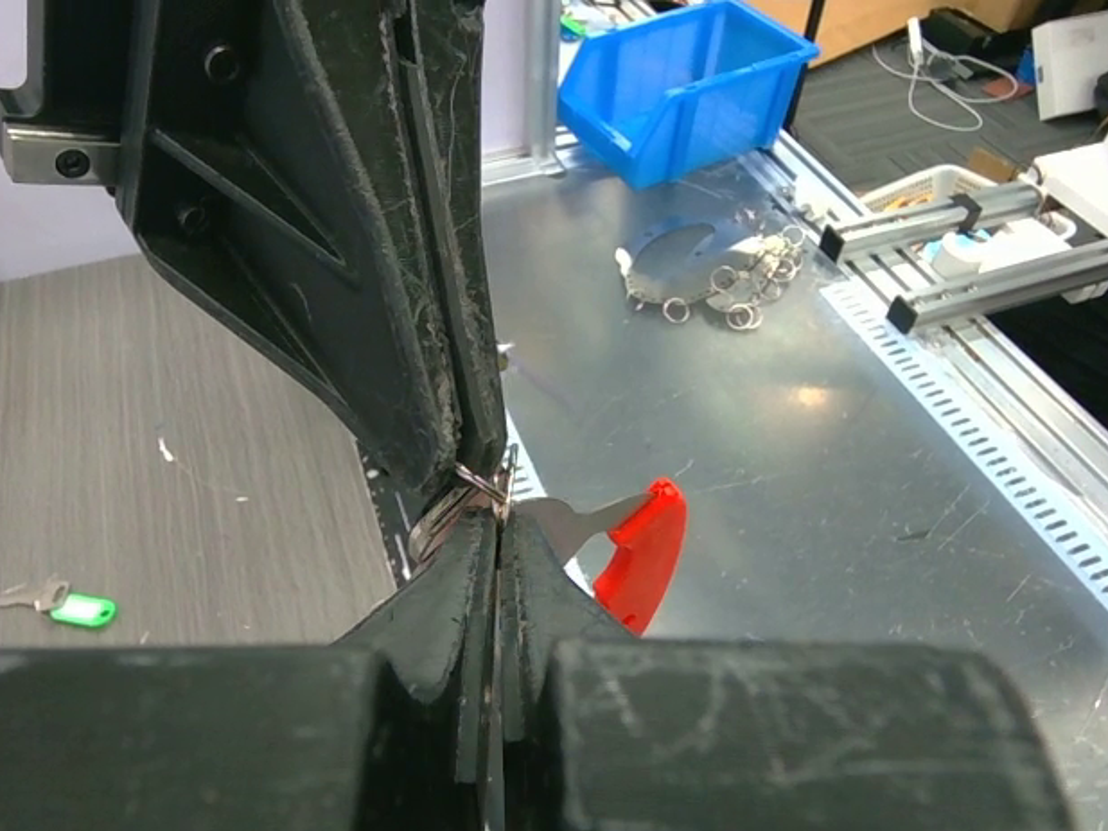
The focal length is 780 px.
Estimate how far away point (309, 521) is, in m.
0.59
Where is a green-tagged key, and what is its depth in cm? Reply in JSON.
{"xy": [85, 611], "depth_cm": 54.2}
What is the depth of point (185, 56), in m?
0.13
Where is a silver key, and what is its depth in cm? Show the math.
Pixel: (38, 596)
Endpoints: (0, 594), (67, 594)
Span in pixels = 67 - 0 = 67 px
Physical span ≈ 5.0 cm
Depth = focal length * physical span / span in pixels = 780 * 5.0 / 67 = 58.2 cm
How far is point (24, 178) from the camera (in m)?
0.14
